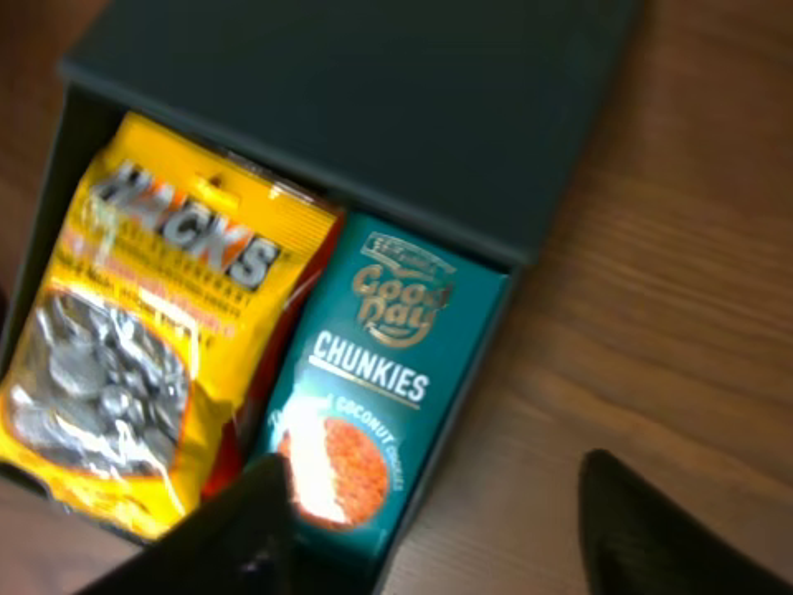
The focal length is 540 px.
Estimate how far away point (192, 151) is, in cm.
22.6
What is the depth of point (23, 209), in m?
0.31
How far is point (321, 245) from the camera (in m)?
0.22
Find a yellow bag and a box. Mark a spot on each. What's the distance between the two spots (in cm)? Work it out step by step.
Yellow bag: at (192, 238), depth ≈ 22.1 cm
Box: at (417, 104), depth ≈ 20.5 cm
Difference across the image ≈ 10.5 cm
Depth difference = 22.1 - 20.5 = 1.6 cm
Total distance = sqrt(difference across the image^2 + depth difference^2) = sqrt(10.5^2 + 1.6^2) = 10.6 cm
